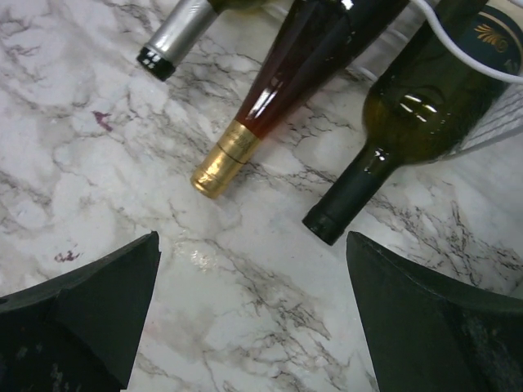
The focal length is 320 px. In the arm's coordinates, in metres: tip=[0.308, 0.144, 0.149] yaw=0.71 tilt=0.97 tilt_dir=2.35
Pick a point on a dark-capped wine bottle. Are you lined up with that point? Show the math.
Dark-capped wine bottle: at (409, 114)
Spot straight below the gripper: (274, 234)
Gap right in the picture ≈ 0.096 m
Gap up in the picture ≈ 0.080 m
Picture right, in the arm's axes = (cos(yaw), sin(yaw)) = (cos(0.71), sin(0.71)) = (0.758, 0.652)
Picture up, in the arm's axes = (-sin(yaw), cos(yaw)) = (-0.652, 0.758)
Move = gap right × picture right + gap up × picture up = 0.096 × (0.758, 0.652) + 0.080 × (-0.652, 0.758) = (0.021, 0.123) m
New position = tip + move = (0.308, 0.144) + (0.021, 0.123) = (0.329, 0.267) m
Distance to move = √(0.021² + 0.123²) = 0.125 m
Lined up (within 0.02 m)? 0.125 ≥ 0.02, so no
